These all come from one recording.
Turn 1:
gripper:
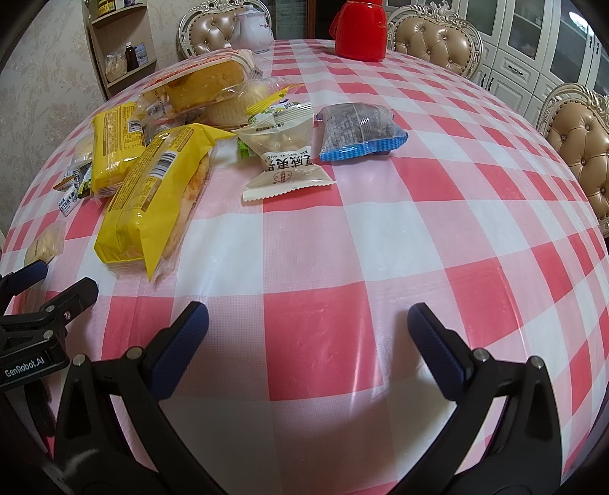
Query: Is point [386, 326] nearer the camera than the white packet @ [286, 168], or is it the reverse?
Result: Point [386, 326].
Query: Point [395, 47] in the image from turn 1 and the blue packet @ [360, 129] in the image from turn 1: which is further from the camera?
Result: Point [395, 47] in the image from turn 1.
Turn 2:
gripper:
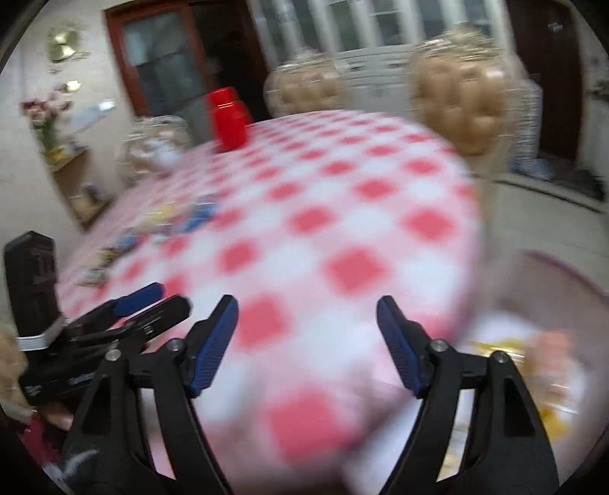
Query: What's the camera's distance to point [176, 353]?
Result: 7 cm.
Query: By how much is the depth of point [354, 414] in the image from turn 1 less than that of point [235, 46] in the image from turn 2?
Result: 187 cm.
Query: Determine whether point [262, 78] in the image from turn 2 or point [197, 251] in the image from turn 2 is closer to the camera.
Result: Point [197, 251] in the image from turn 2.
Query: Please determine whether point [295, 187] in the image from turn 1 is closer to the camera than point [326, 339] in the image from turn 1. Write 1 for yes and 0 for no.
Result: 0
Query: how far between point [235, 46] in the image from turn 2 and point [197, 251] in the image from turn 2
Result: 285 cm.
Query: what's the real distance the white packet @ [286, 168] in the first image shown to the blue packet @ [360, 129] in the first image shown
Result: 7 cm.
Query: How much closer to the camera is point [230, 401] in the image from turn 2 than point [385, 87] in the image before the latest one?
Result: 16 cm.
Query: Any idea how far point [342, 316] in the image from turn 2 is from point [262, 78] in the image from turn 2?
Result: 265 cm.
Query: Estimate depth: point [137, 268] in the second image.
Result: 36 cm.
